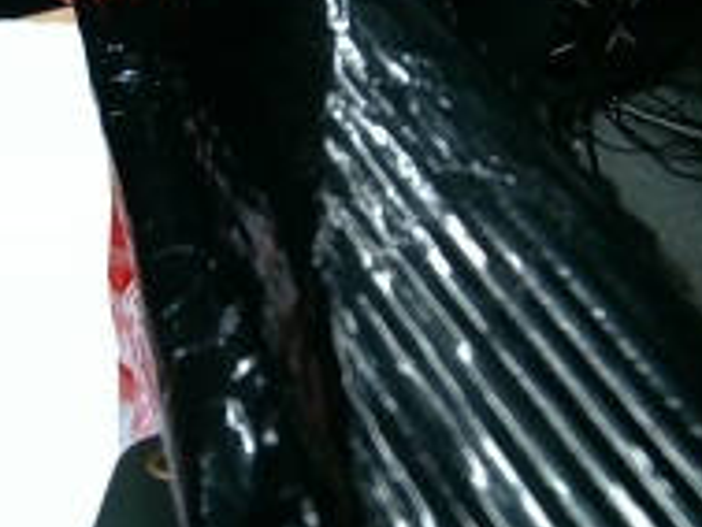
Quick one: depth of point (217, 46)?
A. 7 inches
B. 3 inches
B
Can you tell me which is farther away, point (495, 9) or point (666, 38)?
A. point (495, 9)
B. point (666, 38)
B
What's the distance to point (57, 176) from the camera position?
A. 18 inches
B. 4 inches
C. 37 inches
D. 9 inches
A
Guess how far point (343, 53) is from the lens.
A. 1 inch
B. 3 inches
B
What distance separates point (343, 20) from the camera?
A. 3 inches
B. 1 inch
A
If you measured straight from point (57, 176) to point (666, 38) with a ruler, what would you get?
A. 71 inches
B. 40 inches
A
